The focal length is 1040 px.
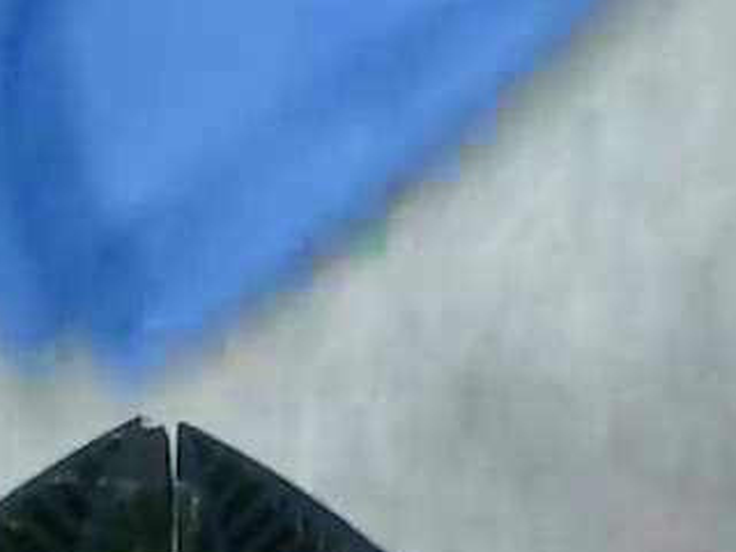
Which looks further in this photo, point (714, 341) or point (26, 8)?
point (714, 341)

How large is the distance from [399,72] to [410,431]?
0.239ft

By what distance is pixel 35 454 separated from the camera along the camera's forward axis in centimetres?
20.4

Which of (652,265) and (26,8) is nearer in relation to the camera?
(26,8)

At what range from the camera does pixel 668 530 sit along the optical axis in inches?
9.25

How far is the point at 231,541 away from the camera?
4.44 inches

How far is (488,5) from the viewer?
0.195m

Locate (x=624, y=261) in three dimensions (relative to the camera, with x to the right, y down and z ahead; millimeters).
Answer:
(50, -3, 215)

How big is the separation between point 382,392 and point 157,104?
0.073m

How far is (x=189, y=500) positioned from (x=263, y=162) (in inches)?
3.48

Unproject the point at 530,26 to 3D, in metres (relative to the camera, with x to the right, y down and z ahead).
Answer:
(0.029, -0.045, 0.197)

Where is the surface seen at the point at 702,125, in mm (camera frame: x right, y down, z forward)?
(63, -28, 210)

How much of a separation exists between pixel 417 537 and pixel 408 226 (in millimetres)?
68

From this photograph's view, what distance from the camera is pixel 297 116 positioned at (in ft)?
0.634

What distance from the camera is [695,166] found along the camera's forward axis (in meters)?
0.212

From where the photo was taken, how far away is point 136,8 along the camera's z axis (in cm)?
18.3

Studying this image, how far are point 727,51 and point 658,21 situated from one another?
0.049ft

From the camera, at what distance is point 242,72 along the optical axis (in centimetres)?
18.9

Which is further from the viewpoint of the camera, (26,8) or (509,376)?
(509,376)

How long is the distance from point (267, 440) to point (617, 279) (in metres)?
0.077

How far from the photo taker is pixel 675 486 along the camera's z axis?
232 millimetres
